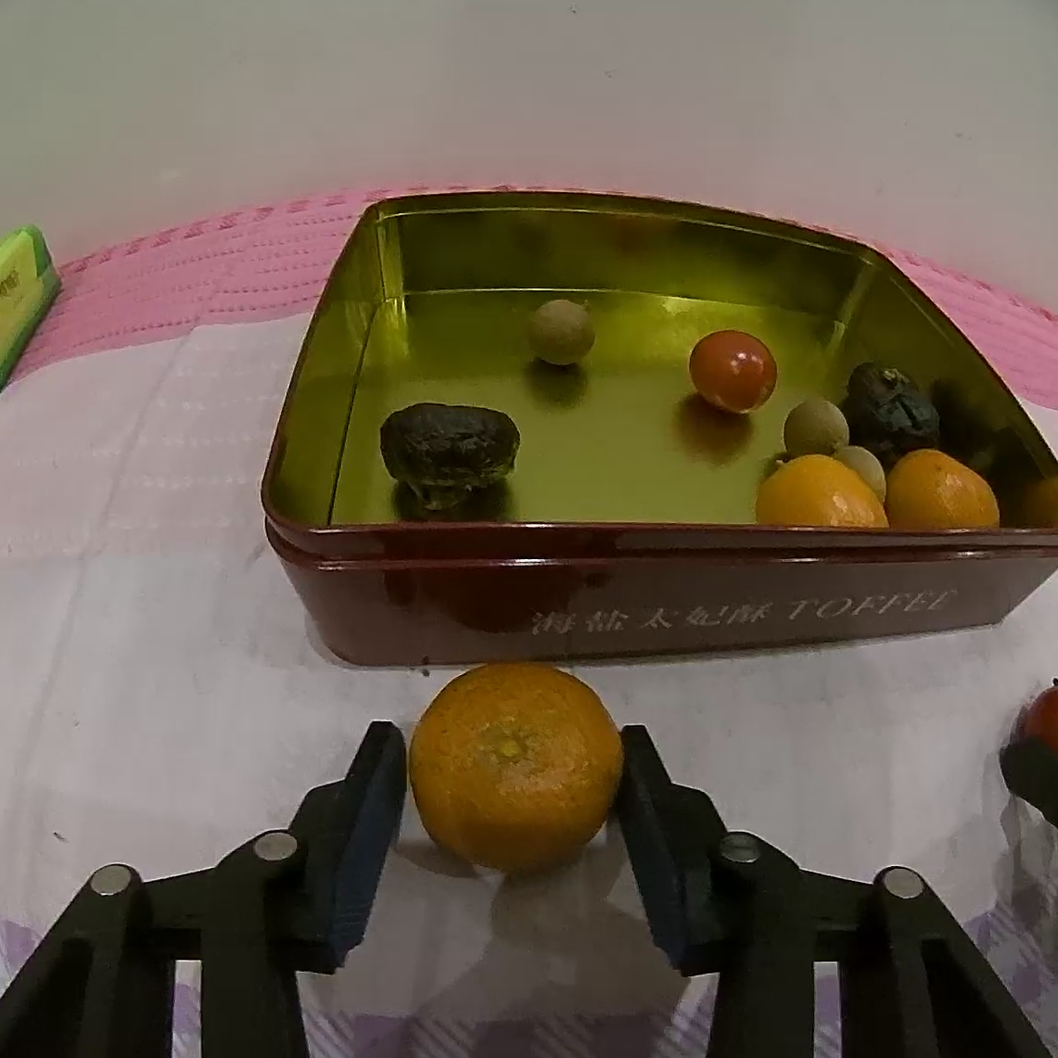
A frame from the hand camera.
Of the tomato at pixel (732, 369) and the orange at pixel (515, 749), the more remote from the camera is the tomato.
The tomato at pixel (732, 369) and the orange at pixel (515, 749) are 143 mm apart.
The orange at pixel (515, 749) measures 38 mm across.
